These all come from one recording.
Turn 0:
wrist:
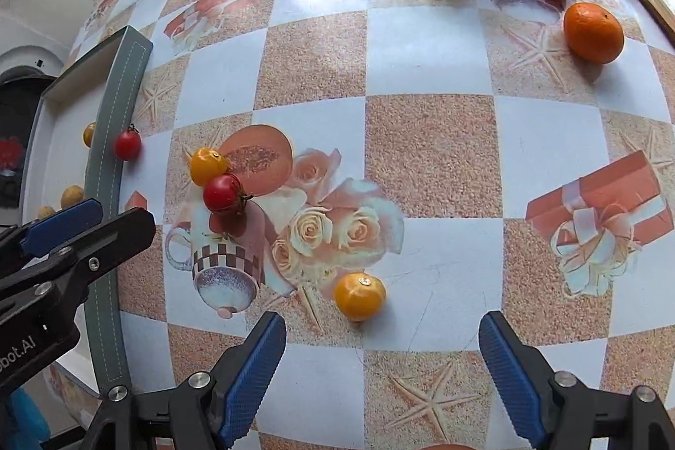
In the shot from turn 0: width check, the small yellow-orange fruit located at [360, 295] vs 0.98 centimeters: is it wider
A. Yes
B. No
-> A.
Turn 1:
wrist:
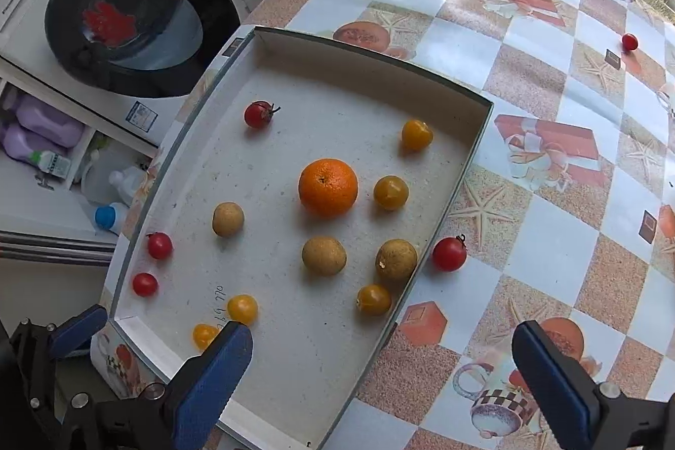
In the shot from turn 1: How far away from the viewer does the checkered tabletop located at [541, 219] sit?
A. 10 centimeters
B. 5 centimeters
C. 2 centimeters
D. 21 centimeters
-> D.
